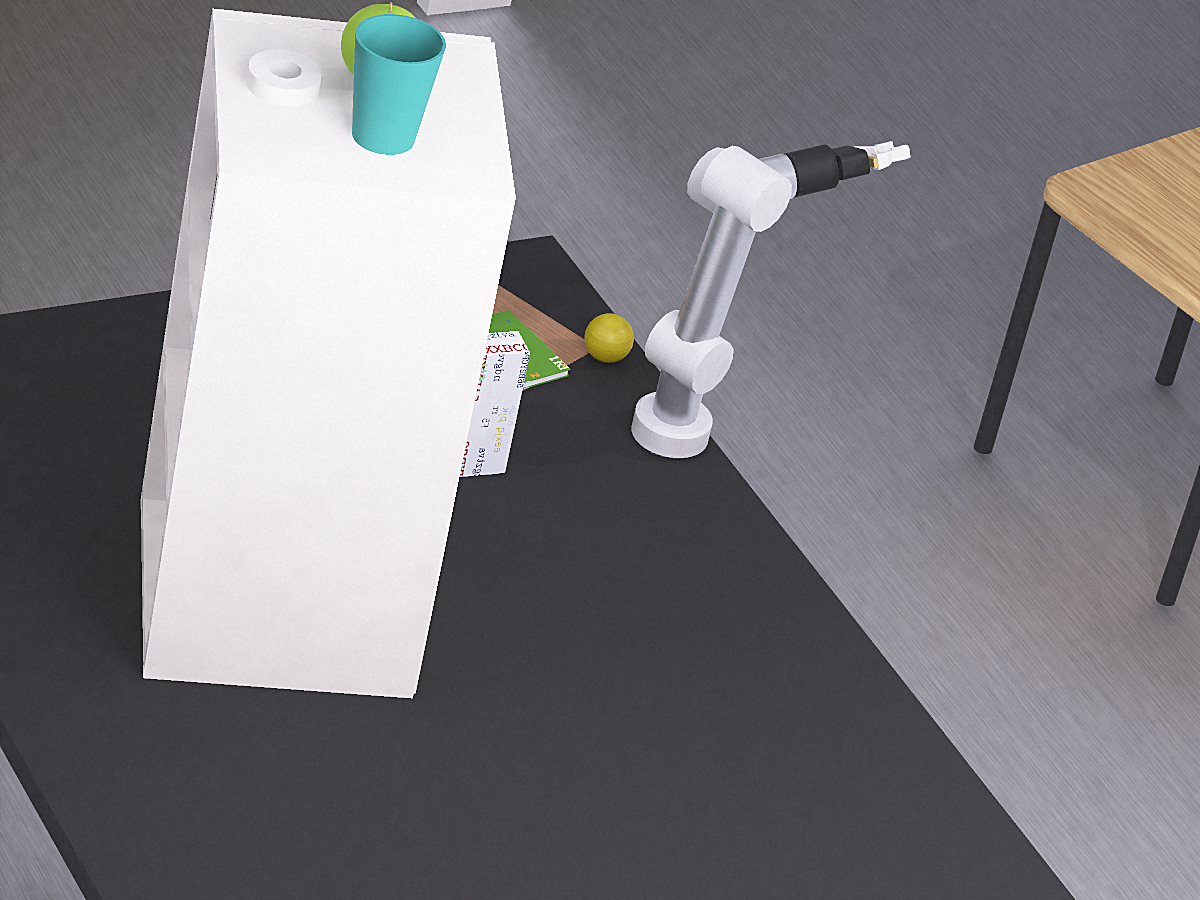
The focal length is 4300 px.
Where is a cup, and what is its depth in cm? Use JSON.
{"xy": [393, 80], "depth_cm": 402.1}
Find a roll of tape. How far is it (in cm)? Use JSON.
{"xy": [278, 87], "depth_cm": 410.8}
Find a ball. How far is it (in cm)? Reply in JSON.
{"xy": [609, 338], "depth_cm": 492.0}
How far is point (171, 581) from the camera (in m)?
4.300
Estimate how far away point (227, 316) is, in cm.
410.7
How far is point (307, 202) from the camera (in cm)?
403.6
